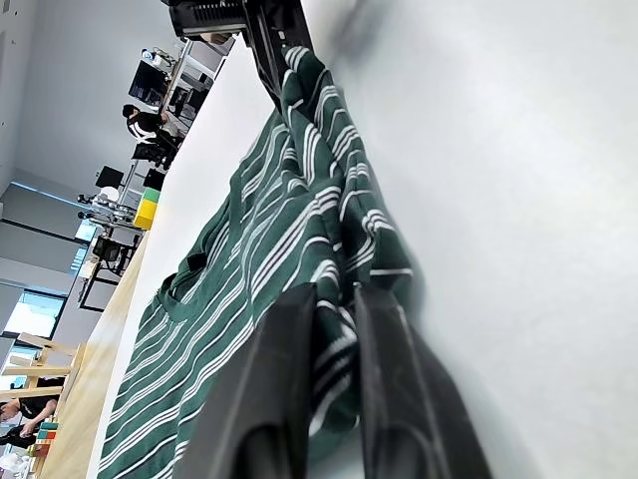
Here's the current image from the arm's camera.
What's the camera depth reading for the spot at (455, 354) (centimetres)? Roughly is fine. Return JSON.
Answer:
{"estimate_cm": 9}
Depth reading at the spot at (592, 315) (centimetres)? Roughly is fine. Return JSON.
Answer:
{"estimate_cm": 8}
Is the camera closer to the spot at (597, 307) than to the spot at (194, 253)? Return JSON.
Answer:
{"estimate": true}
I want to know how far the spot at (372, 115) is from the camera. Measure in centimetres. Roughly is fine. Return JSON.
Answer:
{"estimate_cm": 16}
Find out if the spot at (550, 225) is farther than 14 centimetres from the camera
Return JSON.
Answer:
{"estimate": false}
Camera distance of the spot at (259, 204) (centimetres)? Roughly is fine. Return JSON.
Answer:
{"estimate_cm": 21}
how far between the spot at (194, 253) and the spot at (592, 315)
Measure in centimetres. Roughly is fine. Return JSON.
Answer:
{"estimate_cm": 30}
